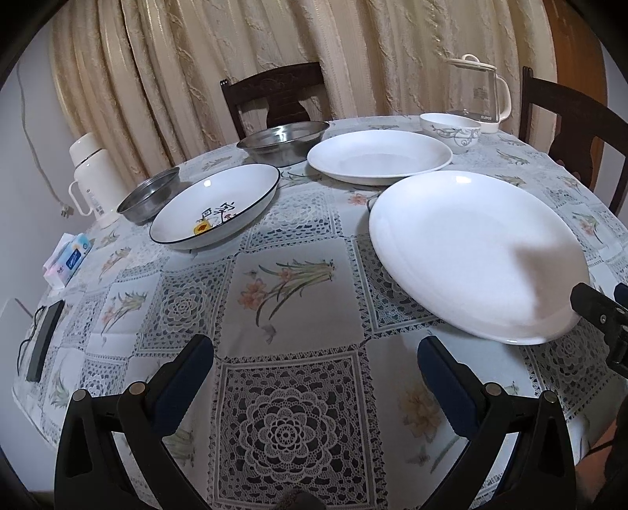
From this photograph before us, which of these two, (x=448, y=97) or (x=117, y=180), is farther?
(x=448, y=97)

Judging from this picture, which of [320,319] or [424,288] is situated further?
[320,319]

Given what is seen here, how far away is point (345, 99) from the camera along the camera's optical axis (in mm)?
625

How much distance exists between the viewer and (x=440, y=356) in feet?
0.273

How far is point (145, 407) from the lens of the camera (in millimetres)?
53

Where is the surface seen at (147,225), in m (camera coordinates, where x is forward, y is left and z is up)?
(0.348, 0.295, 0.071)

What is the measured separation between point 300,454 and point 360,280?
12.7 cm

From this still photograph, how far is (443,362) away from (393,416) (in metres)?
0.052

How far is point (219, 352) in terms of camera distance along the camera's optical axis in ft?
0.509

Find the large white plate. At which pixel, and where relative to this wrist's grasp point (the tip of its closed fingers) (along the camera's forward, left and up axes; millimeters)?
[471, 251], offset (45, -134, 47)

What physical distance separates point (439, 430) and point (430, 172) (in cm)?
23.6

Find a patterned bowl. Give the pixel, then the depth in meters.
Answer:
(451, 131), 0.285 meters

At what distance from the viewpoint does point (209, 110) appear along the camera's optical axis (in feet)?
2.334

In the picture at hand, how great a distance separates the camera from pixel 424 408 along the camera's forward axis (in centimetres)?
10.6

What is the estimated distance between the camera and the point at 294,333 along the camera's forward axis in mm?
158

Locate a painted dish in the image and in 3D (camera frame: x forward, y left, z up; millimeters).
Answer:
(216, 206), at (310, 137, 83)

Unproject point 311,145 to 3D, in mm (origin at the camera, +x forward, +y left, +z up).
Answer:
(354, 5, 192)

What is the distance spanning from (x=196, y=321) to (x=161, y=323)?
0.138ft

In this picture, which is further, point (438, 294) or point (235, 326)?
point (235, 326)

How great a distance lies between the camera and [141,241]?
1.009ft
